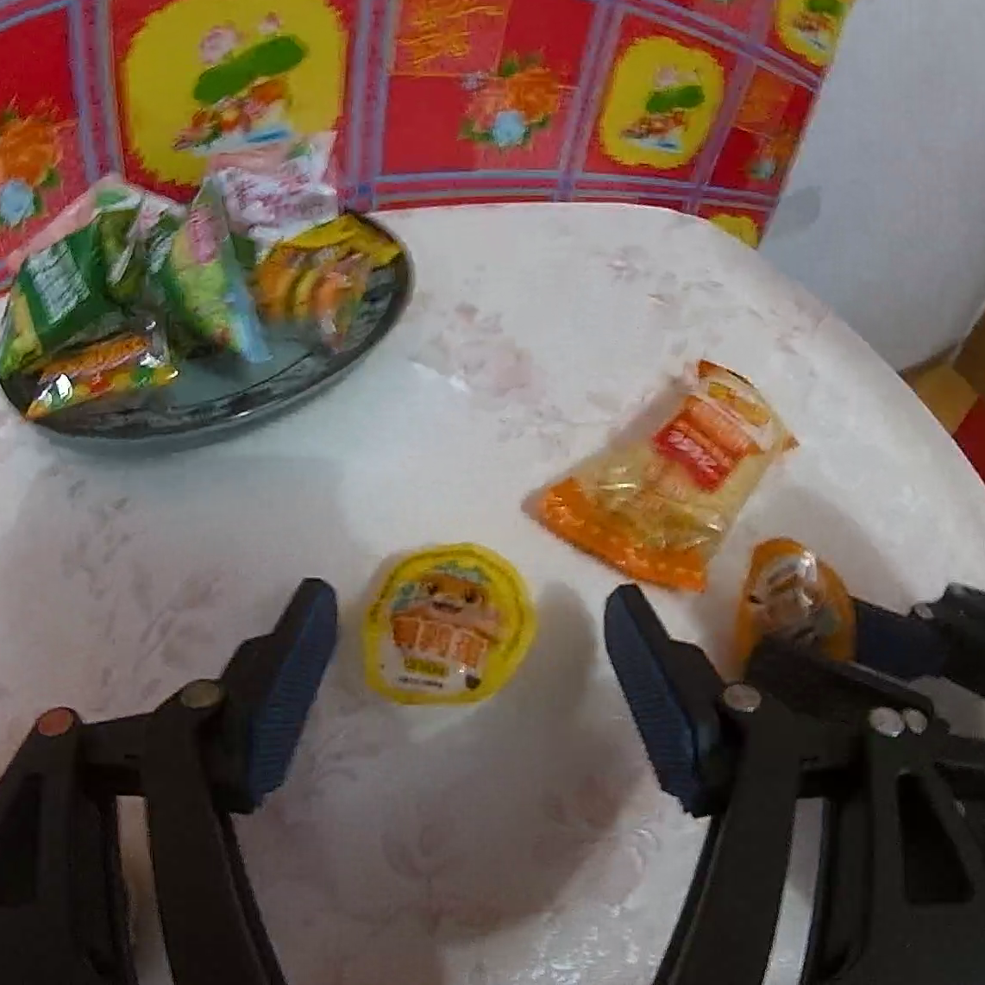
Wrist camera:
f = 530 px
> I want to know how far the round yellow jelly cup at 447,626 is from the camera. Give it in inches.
approx. 4.3 in
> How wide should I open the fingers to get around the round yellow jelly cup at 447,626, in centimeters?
approx. 3.9 cm
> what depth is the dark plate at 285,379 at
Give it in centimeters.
approx. 15.3 cm
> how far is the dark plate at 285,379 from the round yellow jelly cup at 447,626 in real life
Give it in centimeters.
approx. 9.0 cm
